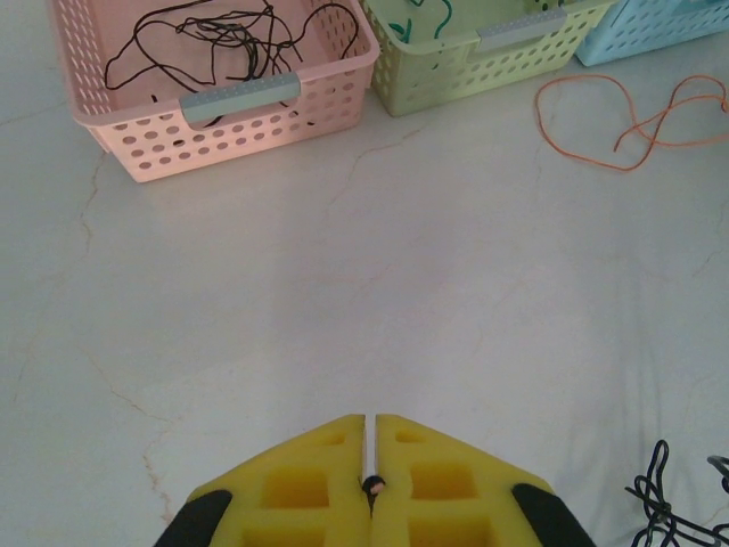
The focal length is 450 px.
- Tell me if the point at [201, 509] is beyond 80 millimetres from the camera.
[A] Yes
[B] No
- B
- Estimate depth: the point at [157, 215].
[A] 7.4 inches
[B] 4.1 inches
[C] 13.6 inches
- C
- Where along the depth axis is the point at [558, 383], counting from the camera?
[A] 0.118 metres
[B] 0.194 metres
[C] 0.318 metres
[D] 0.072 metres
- C
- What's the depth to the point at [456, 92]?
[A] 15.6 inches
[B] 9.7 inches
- A
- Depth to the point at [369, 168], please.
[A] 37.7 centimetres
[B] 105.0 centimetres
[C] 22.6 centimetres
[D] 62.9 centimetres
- A
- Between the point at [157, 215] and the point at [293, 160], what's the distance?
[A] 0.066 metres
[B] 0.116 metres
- B
